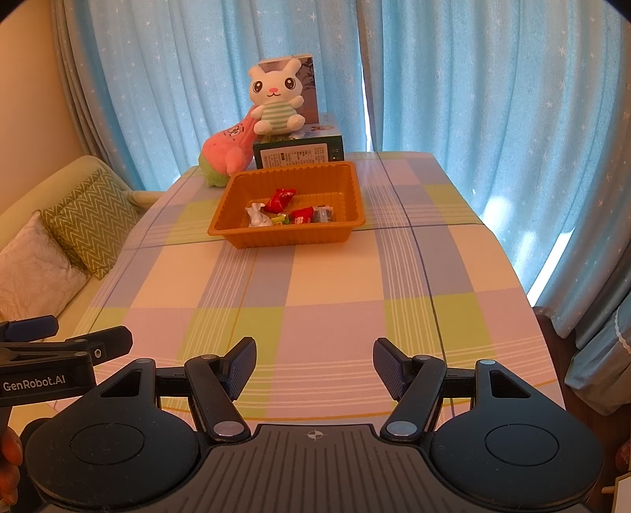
The tray at pixel (331, 184) has a width of 27.0 cm.
